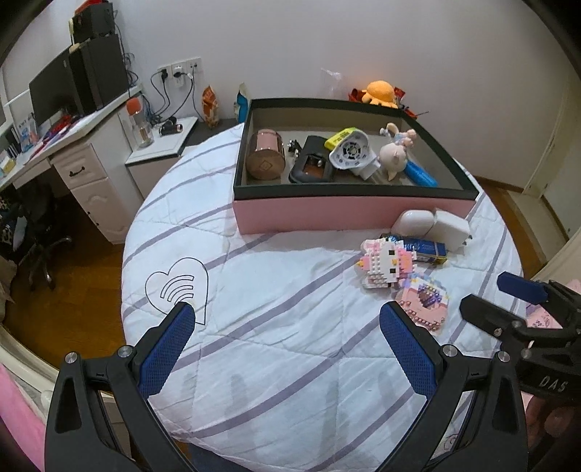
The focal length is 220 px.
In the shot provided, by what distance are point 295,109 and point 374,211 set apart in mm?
237

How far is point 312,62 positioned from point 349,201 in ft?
3.559

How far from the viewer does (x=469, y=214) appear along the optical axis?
0.804 ft

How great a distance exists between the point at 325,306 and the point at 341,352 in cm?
4.1

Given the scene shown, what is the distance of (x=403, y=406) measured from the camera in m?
0.120

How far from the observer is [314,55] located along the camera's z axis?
2.725ft

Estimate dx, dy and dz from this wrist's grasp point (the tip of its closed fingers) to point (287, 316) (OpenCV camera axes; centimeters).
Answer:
(0.2, 2.7, 4.1)

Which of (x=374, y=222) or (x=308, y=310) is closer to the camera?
(x=308, y=310)

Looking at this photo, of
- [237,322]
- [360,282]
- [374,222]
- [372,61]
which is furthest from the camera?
[372,61]

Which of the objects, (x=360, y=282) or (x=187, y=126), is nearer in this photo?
(x=360, y=282)

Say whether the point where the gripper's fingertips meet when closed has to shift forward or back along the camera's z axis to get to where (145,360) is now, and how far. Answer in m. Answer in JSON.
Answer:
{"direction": "back", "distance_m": 0.070}

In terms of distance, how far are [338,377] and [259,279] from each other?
104 millimetres

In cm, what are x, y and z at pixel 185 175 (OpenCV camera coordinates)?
(-13.5, -8.6, 27.7)

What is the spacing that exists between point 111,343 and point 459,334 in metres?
1.228

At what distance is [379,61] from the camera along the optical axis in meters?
0.833

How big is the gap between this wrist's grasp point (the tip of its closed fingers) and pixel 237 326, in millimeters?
61

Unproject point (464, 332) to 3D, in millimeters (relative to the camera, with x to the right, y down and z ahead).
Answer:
(176, 91, 151)

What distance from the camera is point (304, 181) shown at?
21.1cm

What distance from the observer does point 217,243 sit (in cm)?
21.2

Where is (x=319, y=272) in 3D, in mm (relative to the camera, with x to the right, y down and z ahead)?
(31, 30, 196)

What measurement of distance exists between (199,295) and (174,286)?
0.028m

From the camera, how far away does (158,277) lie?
18.6 cm

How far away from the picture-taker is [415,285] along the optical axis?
16.4 centimetres

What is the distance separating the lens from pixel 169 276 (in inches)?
7.39

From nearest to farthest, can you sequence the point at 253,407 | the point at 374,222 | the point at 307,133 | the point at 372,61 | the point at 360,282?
the point at 253,407 → the point at 360,282 → the point at 374,222 → the point at 307,133 → the point at 372,61

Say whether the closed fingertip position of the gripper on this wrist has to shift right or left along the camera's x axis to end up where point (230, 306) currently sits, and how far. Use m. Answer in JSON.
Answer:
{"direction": "left", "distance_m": 0.044}

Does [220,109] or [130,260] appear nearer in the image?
[130,260]
